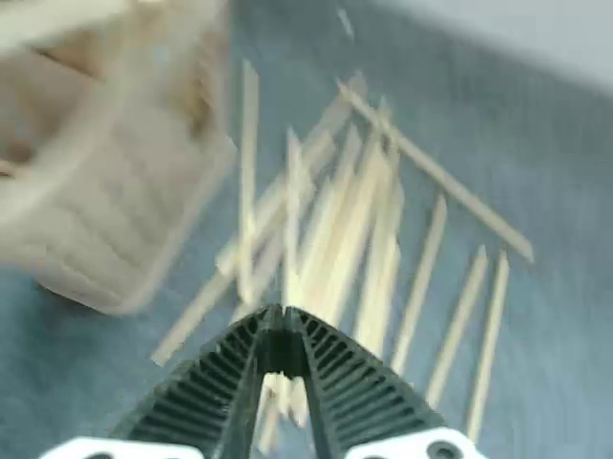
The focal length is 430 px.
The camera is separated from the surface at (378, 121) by 35.2 centimetres.
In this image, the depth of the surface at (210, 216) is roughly 30.2 centimetres.
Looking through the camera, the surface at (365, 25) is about 39.7 centimetres away.
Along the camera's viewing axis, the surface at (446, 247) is 31.1 centimetres out.
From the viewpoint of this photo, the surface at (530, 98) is 38.1 centimetres away.
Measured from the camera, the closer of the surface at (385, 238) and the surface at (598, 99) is the surface at (385, 238).
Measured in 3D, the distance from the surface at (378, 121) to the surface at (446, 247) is 11.7 centimetres.
